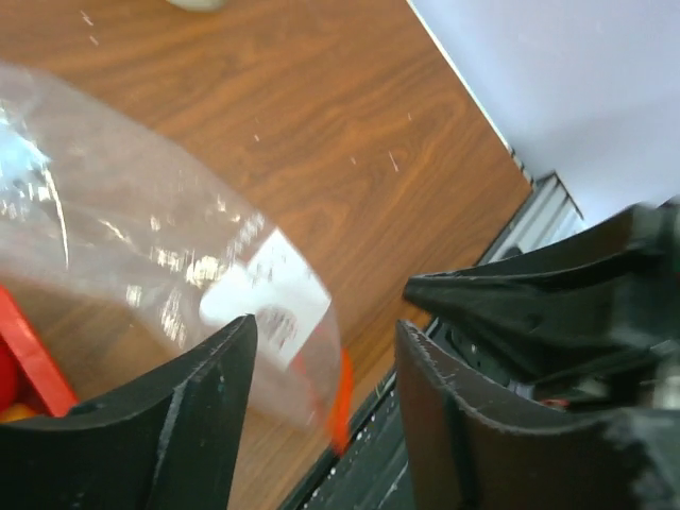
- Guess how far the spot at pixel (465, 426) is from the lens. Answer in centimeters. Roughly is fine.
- Around 6 cm.
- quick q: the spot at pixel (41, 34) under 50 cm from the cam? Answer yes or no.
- Yes.
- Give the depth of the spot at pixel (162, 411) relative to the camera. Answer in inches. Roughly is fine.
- Around 3 in.
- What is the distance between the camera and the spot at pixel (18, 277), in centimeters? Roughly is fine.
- Around 31 cm.
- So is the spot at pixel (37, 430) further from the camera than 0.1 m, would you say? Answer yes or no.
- No.
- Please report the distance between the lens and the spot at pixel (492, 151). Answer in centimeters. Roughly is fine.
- Around 64 cm.
